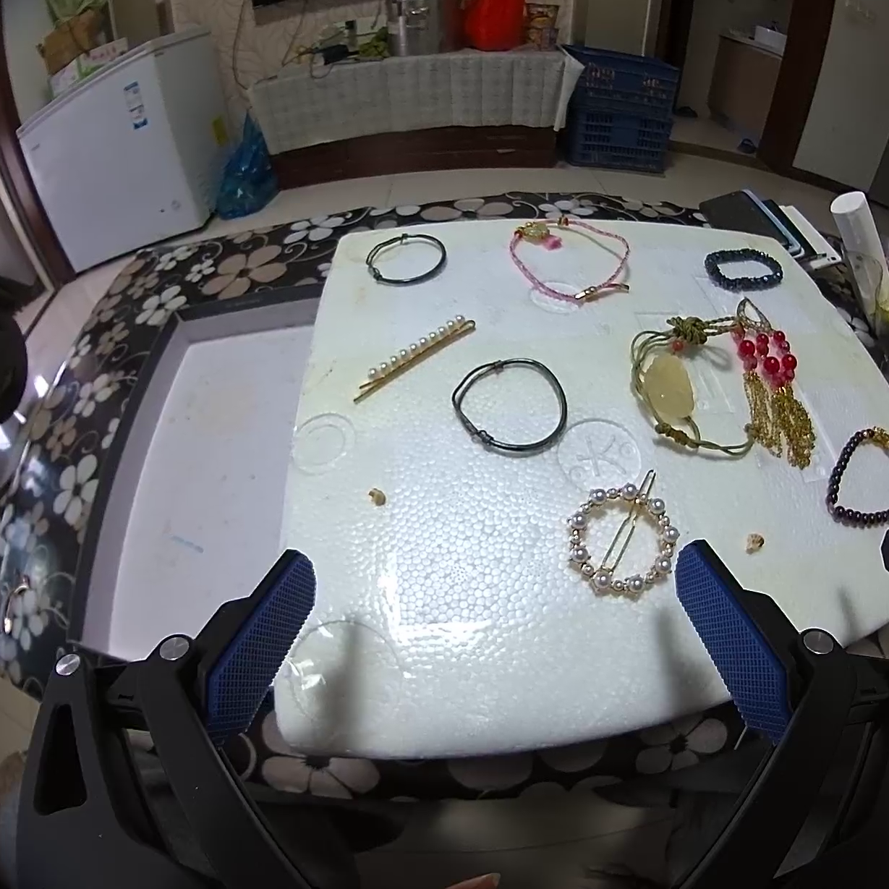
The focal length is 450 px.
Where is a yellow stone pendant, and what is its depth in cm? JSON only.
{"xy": [668, 388], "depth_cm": 18.6}
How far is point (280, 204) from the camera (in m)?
1.388
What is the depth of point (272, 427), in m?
0.286
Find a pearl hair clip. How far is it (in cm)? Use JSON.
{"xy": [454, 328], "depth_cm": 20.6}
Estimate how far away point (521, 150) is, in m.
1.462
